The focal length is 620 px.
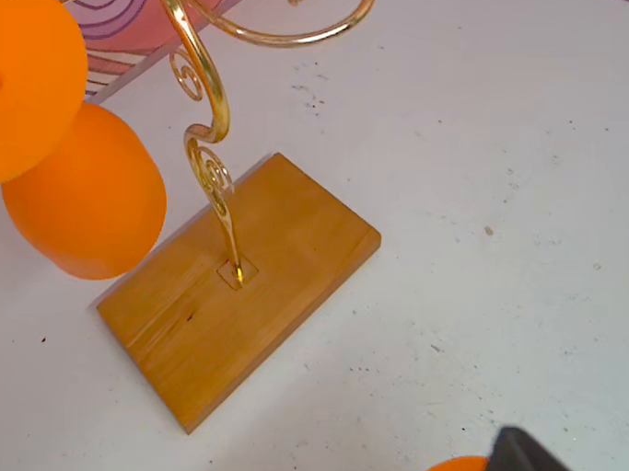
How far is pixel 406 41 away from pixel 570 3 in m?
0.176

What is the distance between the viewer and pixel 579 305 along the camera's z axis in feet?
1.757

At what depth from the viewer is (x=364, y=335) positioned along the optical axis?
519 mm

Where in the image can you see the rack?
(216, 88)

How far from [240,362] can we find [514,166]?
11.69 inches

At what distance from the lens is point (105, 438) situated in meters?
0.471

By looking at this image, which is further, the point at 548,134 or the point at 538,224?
the point at 548,134

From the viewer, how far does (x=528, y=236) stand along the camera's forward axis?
0.565 metres

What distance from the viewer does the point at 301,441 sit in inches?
18.78

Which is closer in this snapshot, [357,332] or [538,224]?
[357,332]

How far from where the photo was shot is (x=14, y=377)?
1.616 ft

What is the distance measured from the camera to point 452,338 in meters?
0.520

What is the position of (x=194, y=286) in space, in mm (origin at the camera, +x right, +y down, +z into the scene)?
(-103, 39, 520)

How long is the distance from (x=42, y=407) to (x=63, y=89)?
1.131ft

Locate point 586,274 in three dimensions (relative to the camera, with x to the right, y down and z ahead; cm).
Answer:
(19.8, 2.1, 54.9)

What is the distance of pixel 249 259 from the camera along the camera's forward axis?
21.06 inches

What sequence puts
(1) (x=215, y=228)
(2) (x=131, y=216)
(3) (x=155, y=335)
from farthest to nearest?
(1) (x=215, y=228) → (3) (x=155, y=335) → (2) (x=131, y=216)

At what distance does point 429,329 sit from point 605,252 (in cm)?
15.3
